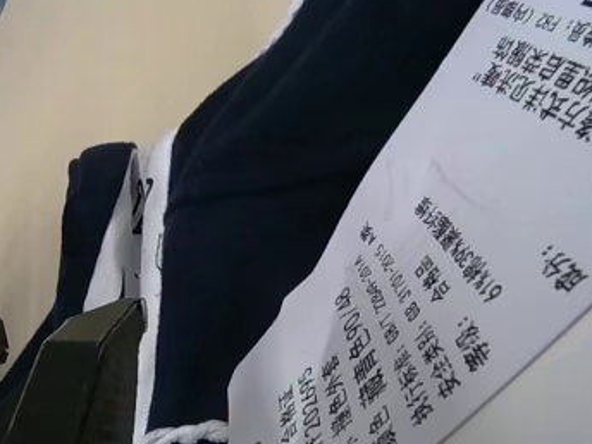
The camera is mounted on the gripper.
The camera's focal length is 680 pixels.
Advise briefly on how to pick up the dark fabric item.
Pinch a fold of the cloth gently.
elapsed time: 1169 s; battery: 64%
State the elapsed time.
The elapsed time is 1169 s.
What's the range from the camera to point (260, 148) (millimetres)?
141 mm
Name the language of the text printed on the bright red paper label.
The label is white; the text is Chinese.
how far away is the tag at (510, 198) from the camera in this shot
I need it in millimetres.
87 mm
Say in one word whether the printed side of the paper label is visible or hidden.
Visible
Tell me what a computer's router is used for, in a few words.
Directing data between networks.
